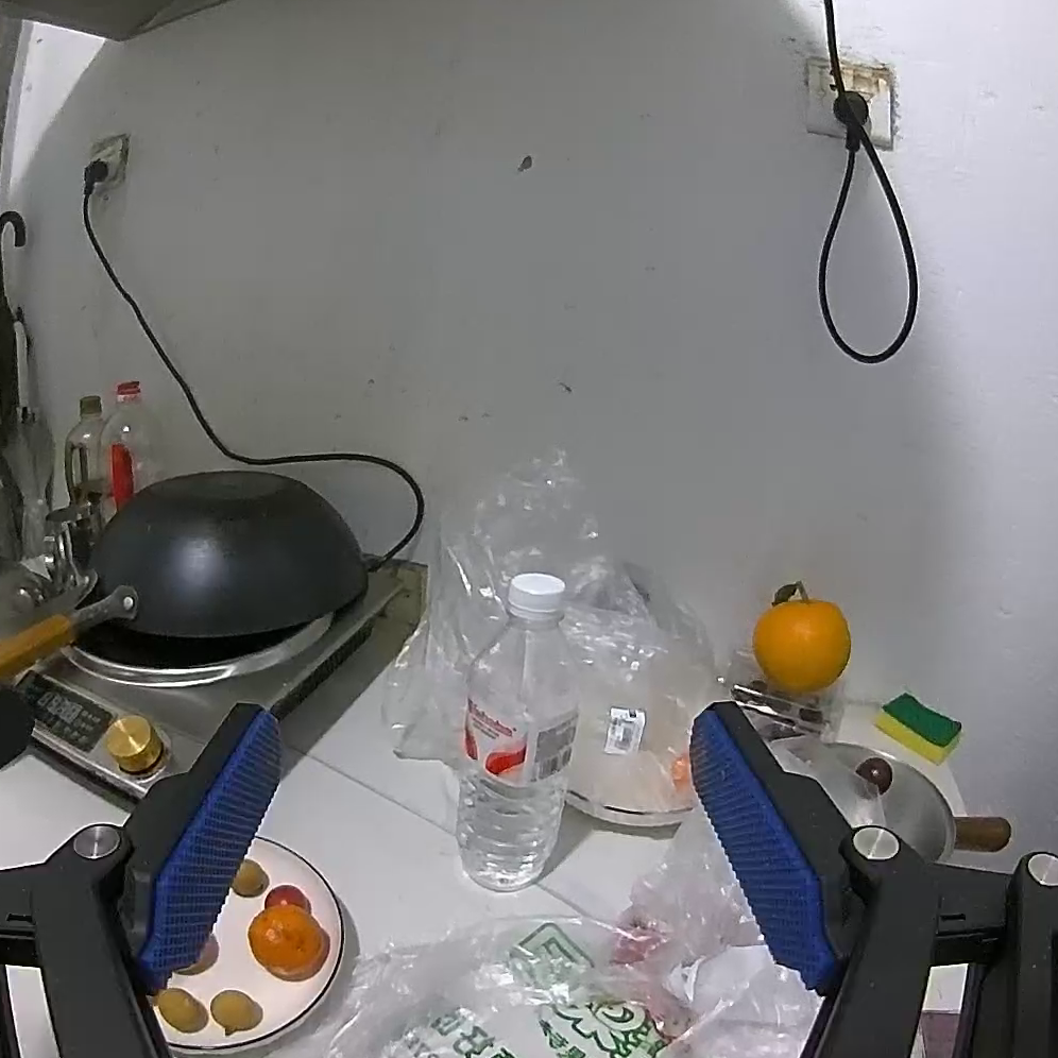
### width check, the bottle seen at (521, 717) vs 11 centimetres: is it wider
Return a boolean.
False

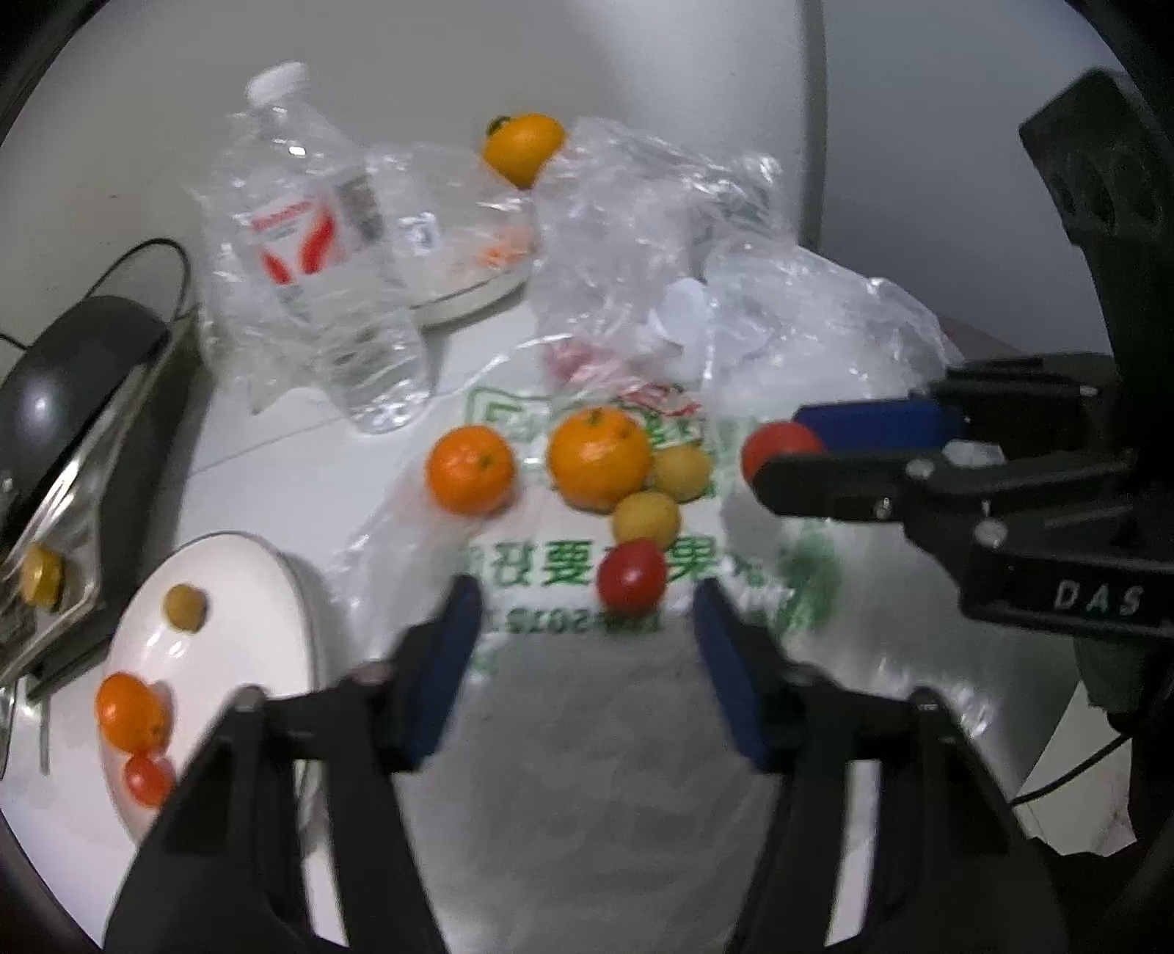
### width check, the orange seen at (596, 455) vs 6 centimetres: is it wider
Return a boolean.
False

